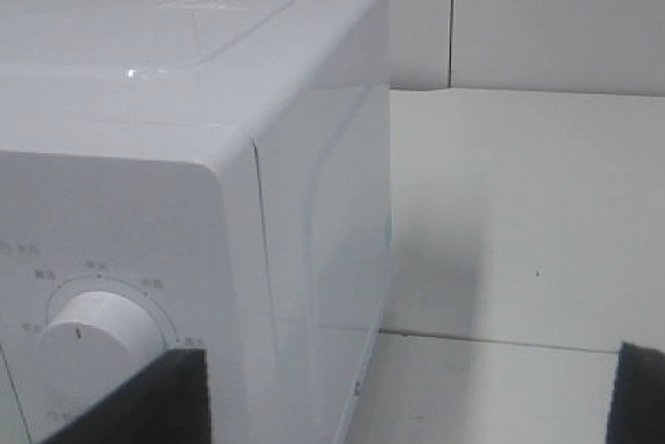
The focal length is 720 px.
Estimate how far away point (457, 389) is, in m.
0.506
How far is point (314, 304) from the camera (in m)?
0.353
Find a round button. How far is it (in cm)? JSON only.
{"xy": [100, 339], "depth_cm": 23.6}
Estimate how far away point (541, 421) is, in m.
0.480
